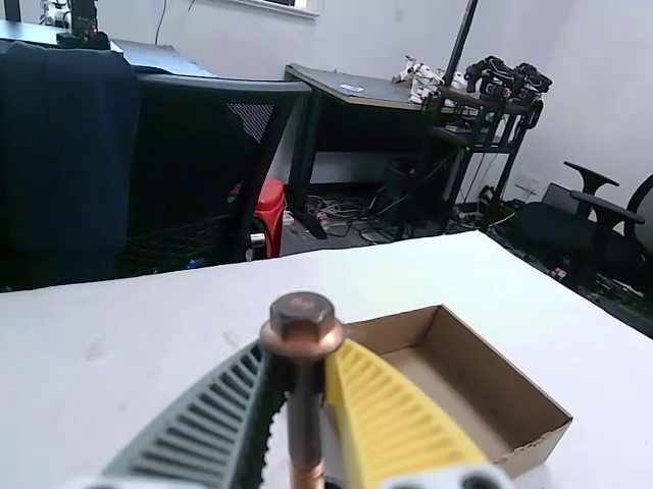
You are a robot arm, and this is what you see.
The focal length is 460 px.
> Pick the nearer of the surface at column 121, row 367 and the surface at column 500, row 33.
the surface at column 121, row 367
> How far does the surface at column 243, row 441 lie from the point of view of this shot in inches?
approx. 3.4in
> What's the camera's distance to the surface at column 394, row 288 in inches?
approx. 26.5in
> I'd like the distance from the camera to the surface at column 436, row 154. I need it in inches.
approx. 100.0in
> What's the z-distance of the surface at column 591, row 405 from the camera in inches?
approx. 20.3in
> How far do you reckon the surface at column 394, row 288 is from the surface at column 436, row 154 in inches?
approx. 79.4in
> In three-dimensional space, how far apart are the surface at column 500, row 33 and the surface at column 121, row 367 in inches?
approx. 127.5in
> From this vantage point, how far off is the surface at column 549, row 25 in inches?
approx. 108.8in
